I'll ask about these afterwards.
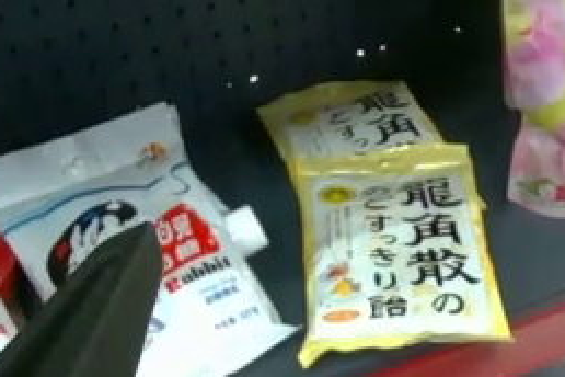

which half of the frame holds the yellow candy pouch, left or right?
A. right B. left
A. right
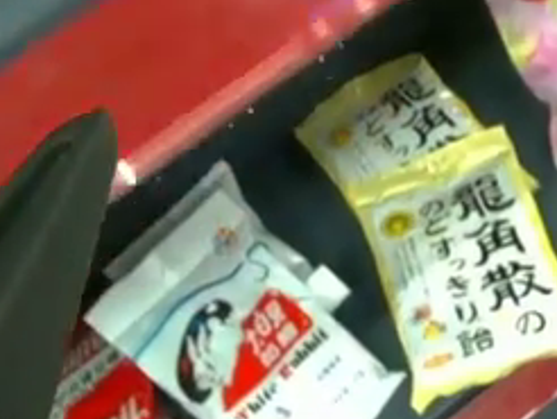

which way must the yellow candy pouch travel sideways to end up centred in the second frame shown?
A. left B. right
A. left
